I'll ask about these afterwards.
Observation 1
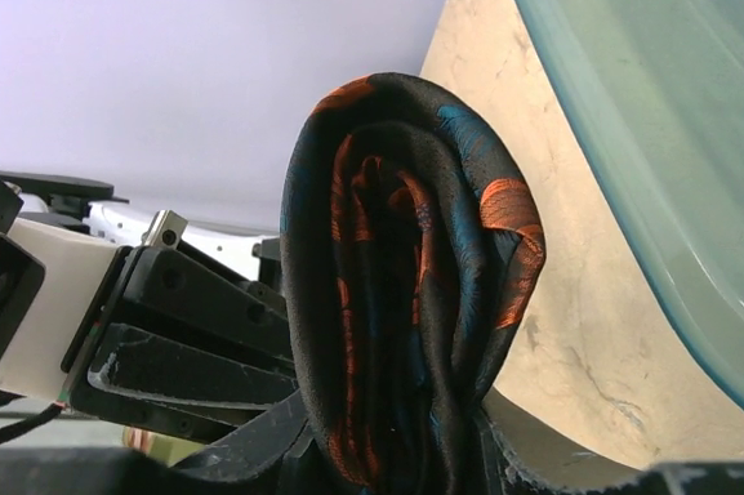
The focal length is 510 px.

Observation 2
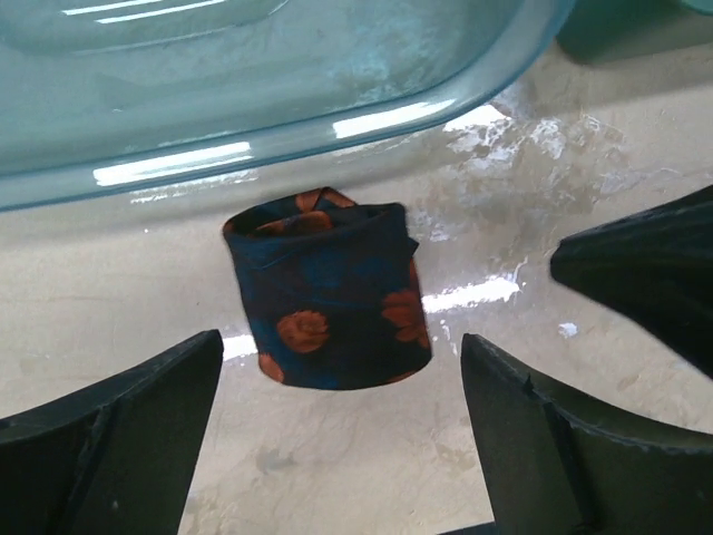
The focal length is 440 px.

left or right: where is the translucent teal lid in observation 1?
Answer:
right
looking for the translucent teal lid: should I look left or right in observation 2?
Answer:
left
